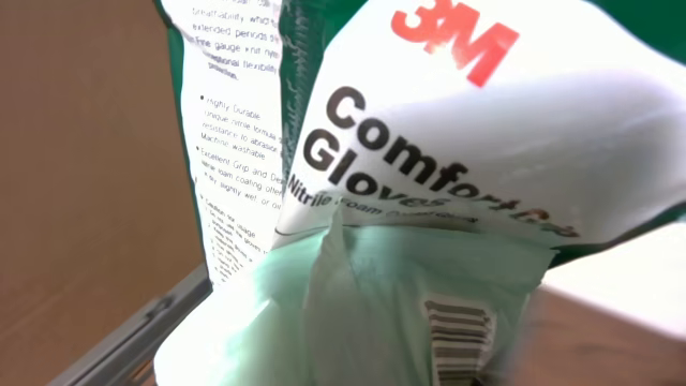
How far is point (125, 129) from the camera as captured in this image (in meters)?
0.44

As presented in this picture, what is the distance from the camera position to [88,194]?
0.41m

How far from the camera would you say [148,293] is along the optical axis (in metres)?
0.50

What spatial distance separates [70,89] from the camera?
1.221 ft

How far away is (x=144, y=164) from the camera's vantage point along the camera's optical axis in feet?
1.53

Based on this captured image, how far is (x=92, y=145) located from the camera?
1.329ft

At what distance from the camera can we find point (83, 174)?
402 millimetres

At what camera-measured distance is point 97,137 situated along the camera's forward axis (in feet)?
1.34

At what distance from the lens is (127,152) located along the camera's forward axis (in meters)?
0.44

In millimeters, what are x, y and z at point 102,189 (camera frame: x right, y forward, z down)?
(-300, 425, -6)
